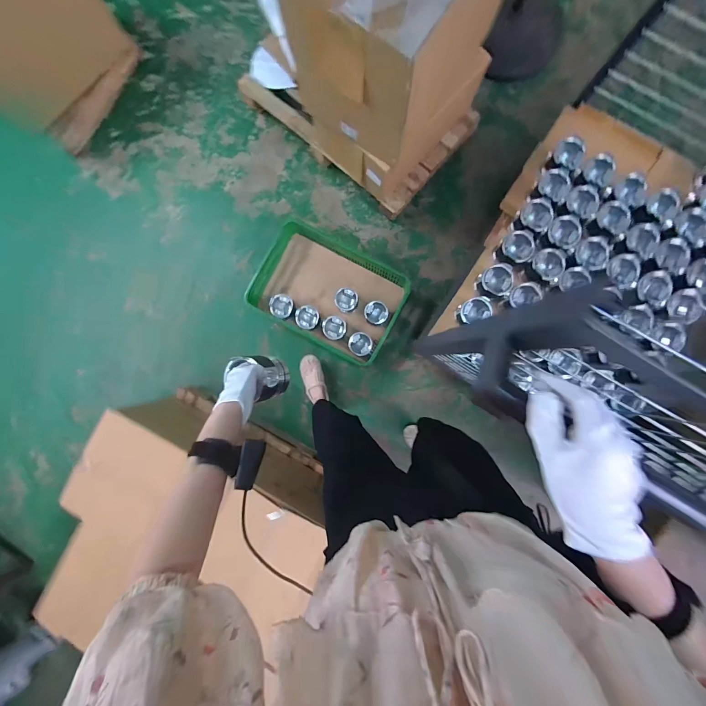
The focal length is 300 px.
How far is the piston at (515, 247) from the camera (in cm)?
97.9
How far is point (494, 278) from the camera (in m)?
0.95
